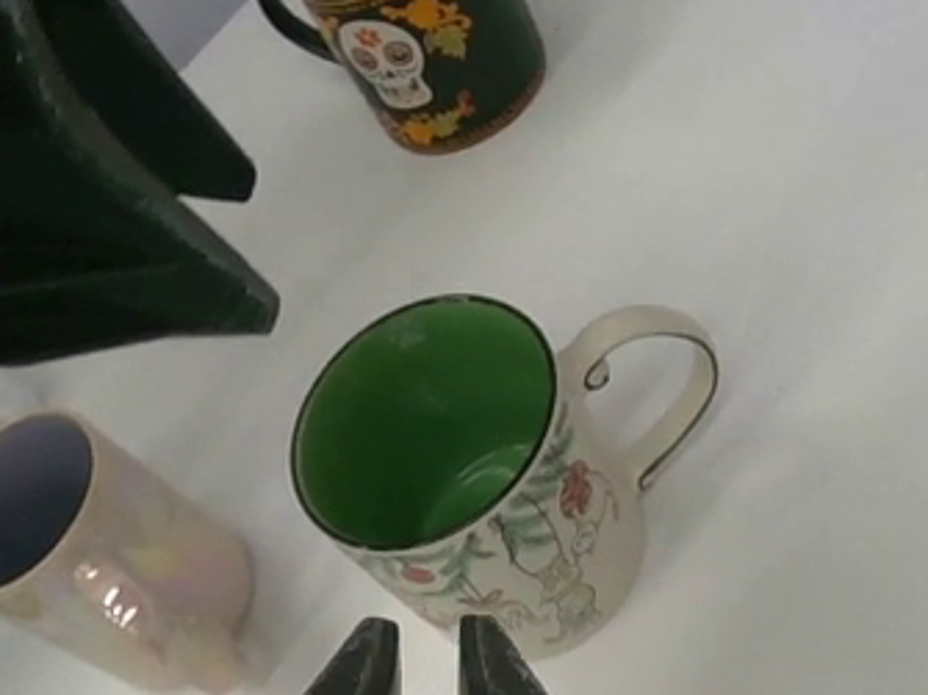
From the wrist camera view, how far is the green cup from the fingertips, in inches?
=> 12.4 inches
